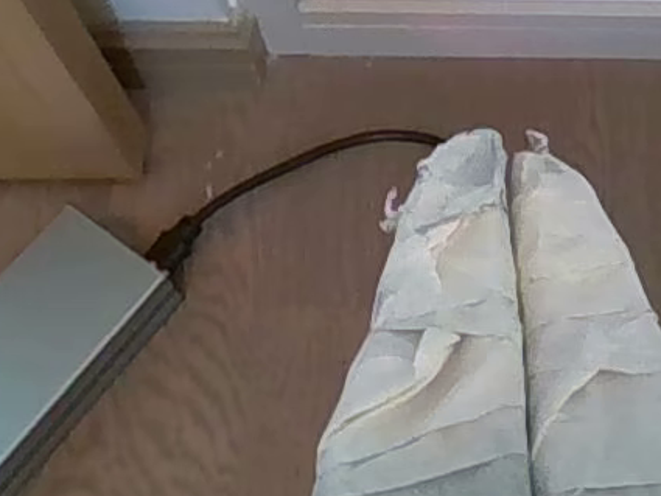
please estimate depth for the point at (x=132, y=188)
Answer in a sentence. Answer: From the lens, the point at (x=132, y=188) is about 32.7 inches away.
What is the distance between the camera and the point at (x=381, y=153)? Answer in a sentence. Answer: The point at (x=381, y=153) appears at a camera distance of 32.1 inches.
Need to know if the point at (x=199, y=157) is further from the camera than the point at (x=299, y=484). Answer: yes
